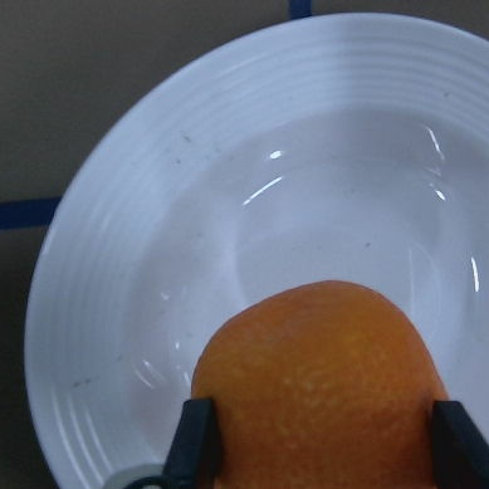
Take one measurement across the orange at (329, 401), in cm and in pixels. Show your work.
Real span ≈ 5.7 cm
Edge pixels: (214, 401), (433, 401)
Span in the image = 433 − 214 = 219 px
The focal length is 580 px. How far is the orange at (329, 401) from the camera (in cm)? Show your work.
Depth = focal length × real span / span in the image = 580 × 5.7 / 219 = 15.1 cm
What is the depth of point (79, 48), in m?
0.203
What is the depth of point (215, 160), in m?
0.191
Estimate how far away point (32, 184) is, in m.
0.208
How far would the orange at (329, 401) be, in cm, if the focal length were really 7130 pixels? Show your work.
Depth = focal length × real span / span in the image = 7130 × 5.7 / 219 = 185.6 cm
